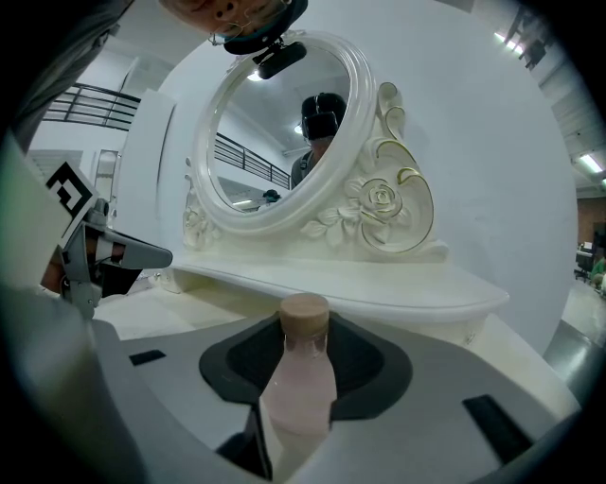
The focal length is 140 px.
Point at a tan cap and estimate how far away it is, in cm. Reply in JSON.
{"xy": [304, 313], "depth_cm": 8.8}
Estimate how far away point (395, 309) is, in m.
0.096
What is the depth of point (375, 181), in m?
0.190
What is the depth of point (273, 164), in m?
4.537
